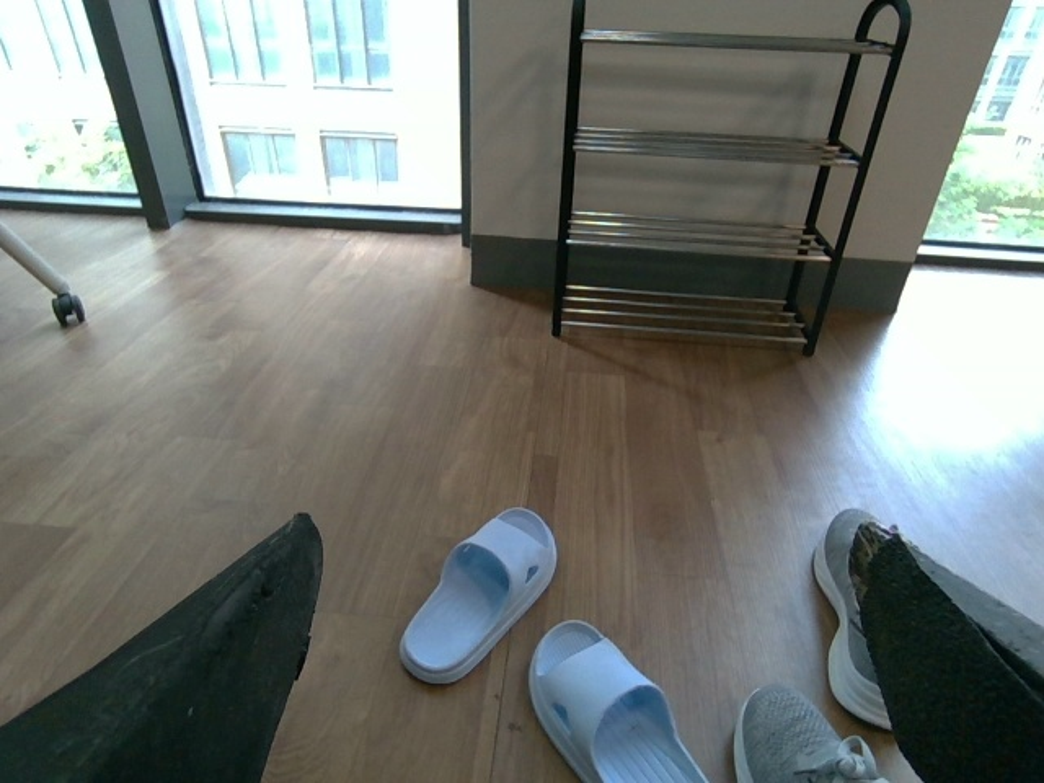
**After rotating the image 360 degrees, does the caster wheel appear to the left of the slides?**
yes

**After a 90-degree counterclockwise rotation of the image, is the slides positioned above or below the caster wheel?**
above

